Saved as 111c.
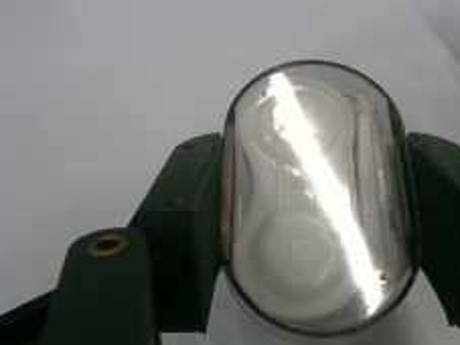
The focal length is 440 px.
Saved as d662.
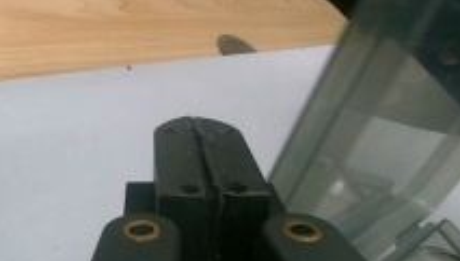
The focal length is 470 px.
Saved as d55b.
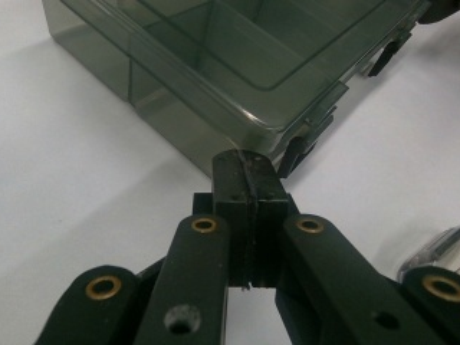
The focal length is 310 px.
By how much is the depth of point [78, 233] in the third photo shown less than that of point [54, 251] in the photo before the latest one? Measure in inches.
2.7 inches.

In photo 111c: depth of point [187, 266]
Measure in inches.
2.9 inches.

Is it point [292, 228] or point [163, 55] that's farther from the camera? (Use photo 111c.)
Point [163, 55].

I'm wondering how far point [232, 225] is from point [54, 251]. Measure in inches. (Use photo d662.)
4.7 inches.

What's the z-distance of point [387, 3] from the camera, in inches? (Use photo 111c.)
6.5 inches.

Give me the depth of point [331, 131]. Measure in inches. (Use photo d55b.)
7.0 inches.

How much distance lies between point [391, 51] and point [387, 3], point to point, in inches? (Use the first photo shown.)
1.0 inches.

